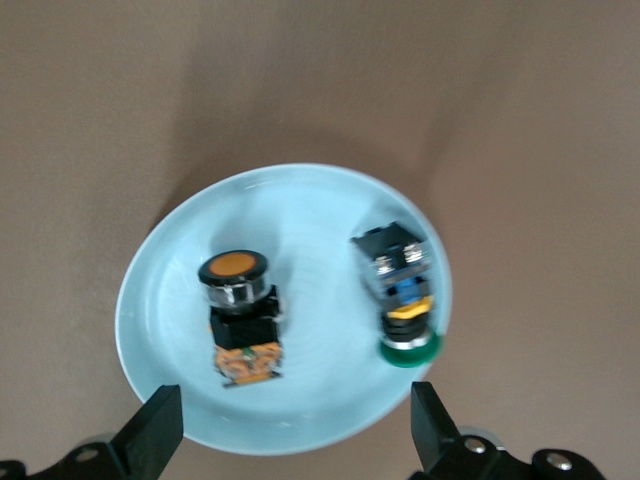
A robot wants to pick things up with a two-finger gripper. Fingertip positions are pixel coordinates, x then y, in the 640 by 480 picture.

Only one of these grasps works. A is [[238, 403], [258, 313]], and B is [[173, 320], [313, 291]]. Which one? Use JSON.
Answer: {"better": "B", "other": "finger_hits_object"}

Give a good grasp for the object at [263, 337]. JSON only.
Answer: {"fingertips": [[191, 316], [297, 299]]}

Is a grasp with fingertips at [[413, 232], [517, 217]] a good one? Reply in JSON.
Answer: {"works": false, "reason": "finger_hits_object"}

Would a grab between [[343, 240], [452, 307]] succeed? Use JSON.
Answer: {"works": true}

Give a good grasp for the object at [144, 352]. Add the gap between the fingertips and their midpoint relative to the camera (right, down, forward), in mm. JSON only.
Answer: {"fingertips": [[323, 272], [451, 207]], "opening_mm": 82, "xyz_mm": [37, -3, 220]}

